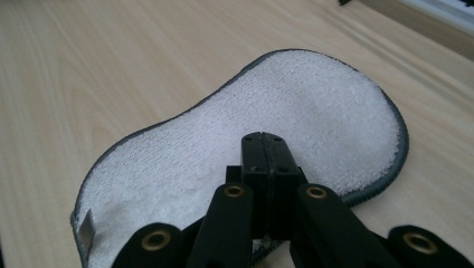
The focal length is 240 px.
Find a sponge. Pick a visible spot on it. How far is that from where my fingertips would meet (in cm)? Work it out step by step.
Where the fingertips would meet: pixel (255, 148), depth ≈ 11.2 cm
Sponge: pixel (299, 97), depth ≈ 13.1 cm
Ahead = object depth − fingertip depth = 13.1 − 11.2 = 1.9 cm
Right of the fingertips ≈ 2.5 cm
Down from the fingertips ≈ -2.6 cm
Total distance = √(ahead² + right² + down²) = √(1.9² + 2.5² + (-2.6)²) = 4.1 cm
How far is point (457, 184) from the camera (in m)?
0.114
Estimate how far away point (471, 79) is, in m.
0.137
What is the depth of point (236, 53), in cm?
17.2
